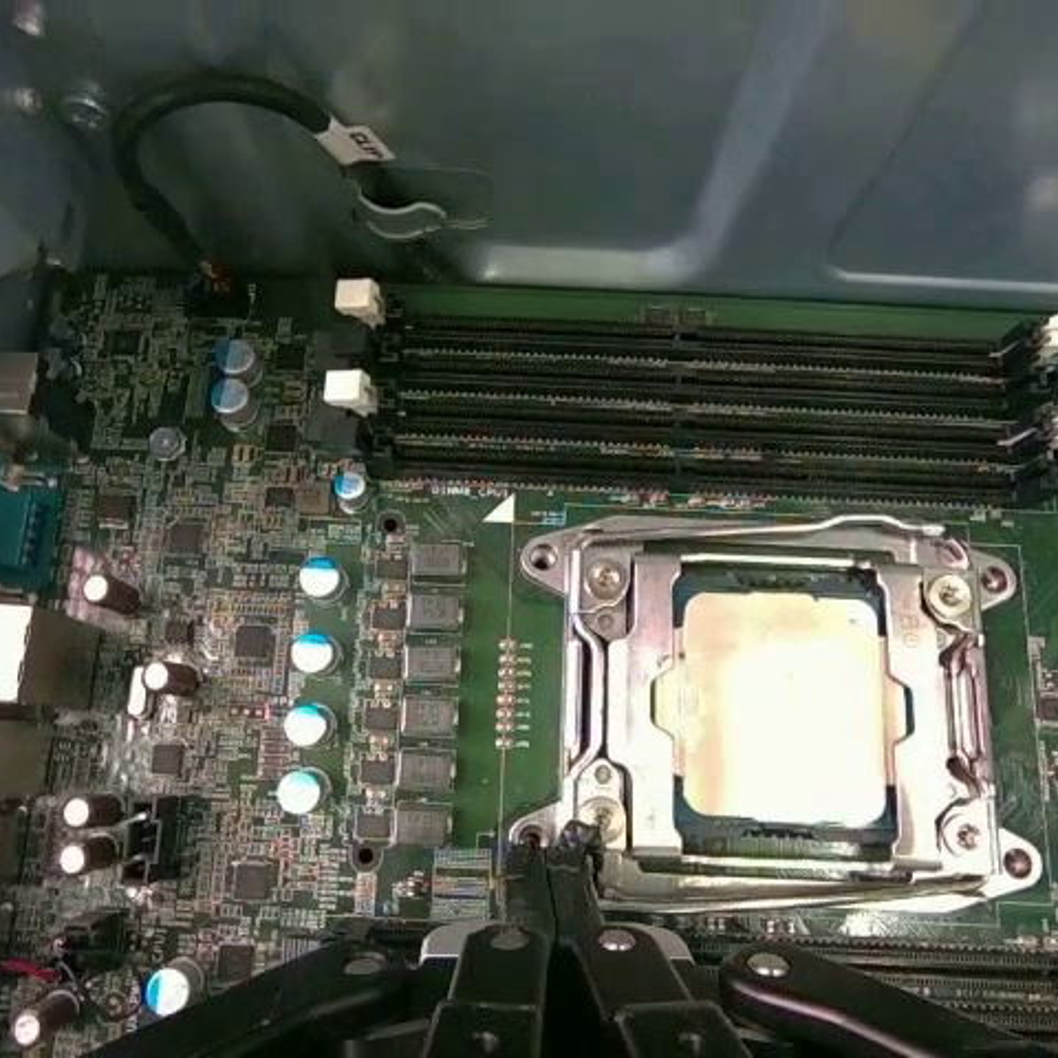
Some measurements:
<question>Is the cpu seen at x=779, y=697 more than 7 centimeters in width?</question>
<answer>no</answer>
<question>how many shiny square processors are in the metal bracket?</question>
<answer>there's just one.</answer>
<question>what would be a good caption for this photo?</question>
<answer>black gripper over an open computer's motherboard</answer>
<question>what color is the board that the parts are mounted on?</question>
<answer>the board is green.</answer>
